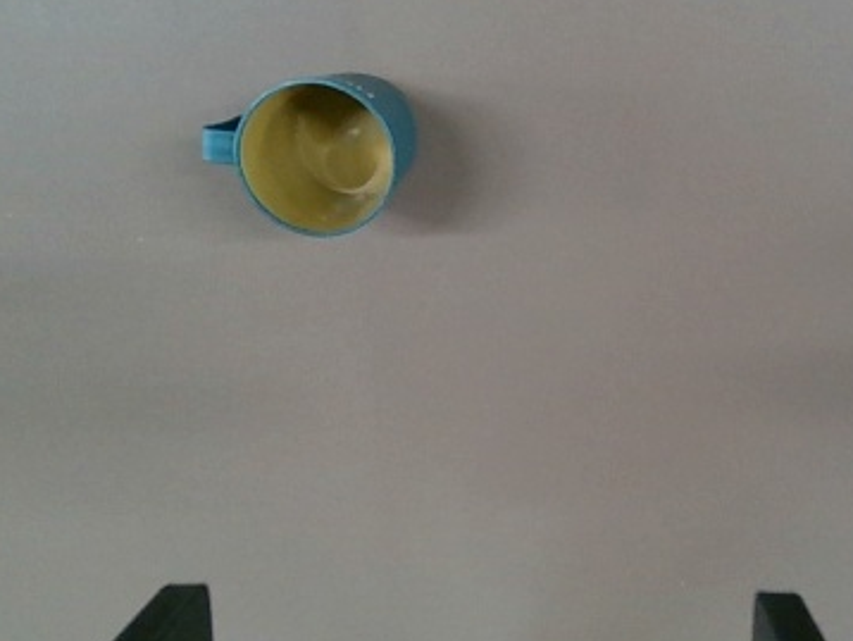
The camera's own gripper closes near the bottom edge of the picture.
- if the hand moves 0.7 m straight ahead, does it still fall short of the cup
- no
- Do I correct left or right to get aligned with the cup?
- left
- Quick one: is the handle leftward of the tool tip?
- yes
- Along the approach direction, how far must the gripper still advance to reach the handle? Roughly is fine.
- ~0.33 m
